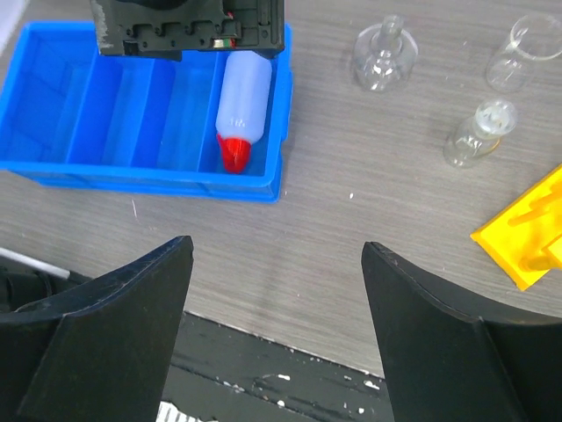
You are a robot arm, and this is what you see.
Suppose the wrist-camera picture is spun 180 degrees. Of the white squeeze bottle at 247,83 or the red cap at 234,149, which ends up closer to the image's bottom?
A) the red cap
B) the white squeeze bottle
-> B)
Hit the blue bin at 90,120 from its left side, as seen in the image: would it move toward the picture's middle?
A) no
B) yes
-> B)
